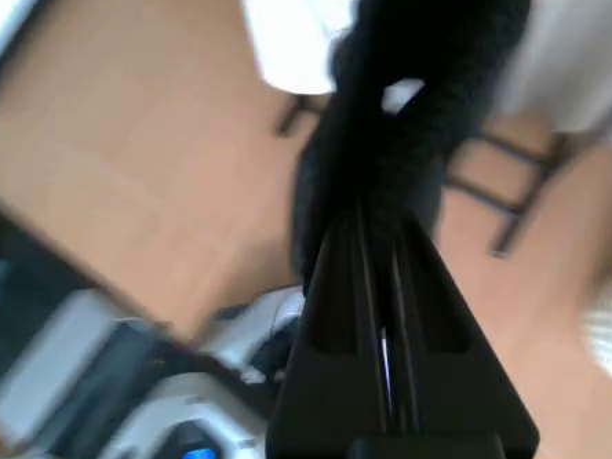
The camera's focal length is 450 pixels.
Of point [185, 43] and point [600, 302], the shallower in depth is point [600, 302].
Given point [259, 266] and point [240, 328], the farther one from the lens is point [259, 266].
The distance between the camera and point [590, 119] comes out to four feet.
From where the picture was taken, point [109, 167] is about five feet away.
Looking through the camera, point [146, 13] is about five feet away.
The vector from point [185, 43] to point [259, 266] has a length of three feet.
